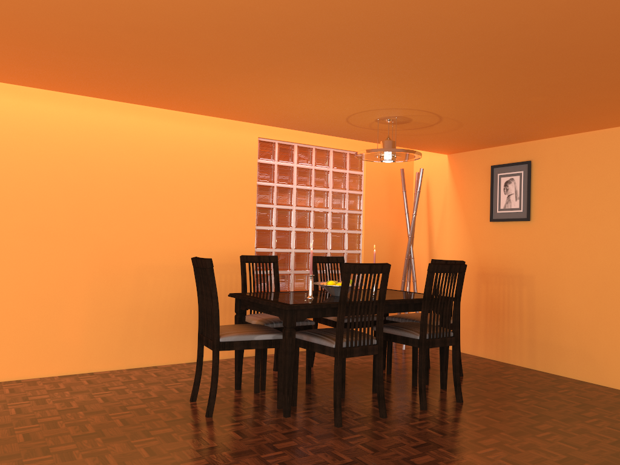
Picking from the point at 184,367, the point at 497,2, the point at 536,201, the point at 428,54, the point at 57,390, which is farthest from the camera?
the point at 536,201

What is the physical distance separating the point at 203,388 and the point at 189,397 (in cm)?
20

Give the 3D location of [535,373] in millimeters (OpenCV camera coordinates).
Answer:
(1619, 1015, 3853)

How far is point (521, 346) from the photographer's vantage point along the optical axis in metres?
4.09

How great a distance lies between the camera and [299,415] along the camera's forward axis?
2.78 meters

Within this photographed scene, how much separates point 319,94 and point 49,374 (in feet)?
7.95

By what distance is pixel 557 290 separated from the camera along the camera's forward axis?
12.7ft

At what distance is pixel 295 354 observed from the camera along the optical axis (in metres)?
2.93

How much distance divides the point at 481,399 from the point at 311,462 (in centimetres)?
141

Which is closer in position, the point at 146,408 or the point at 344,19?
the point at 344,19

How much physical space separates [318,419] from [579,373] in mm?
2065

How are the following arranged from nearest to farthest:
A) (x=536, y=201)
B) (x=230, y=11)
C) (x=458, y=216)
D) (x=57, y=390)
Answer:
(x=230, y=11) < (x=57, y=390) < (x=536, y=201) < (x=458, y=216)

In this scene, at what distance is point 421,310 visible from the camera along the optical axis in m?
2.98

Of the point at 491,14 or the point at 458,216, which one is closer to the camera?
the point at 491,14

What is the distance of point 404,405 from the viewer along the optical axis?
299cm

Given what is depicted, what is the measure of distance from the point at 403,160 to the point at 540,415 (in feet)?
5.78

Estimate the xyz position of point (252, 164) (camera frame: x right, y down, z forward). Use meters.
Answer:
(-0.45, -0.53, 4.19)

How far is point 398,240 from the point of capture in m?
5.02

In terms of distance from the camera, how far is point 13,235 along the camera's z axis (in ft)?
10.8

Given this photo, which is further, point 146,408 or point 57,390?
point 57,390

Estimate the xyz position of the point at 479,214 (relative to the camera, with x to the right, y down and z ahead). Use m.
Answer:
(1.41, -0.15, 4.46)

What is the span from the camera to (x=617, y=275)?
351cm

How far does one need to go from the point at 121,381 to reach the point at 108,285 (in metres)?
0.66
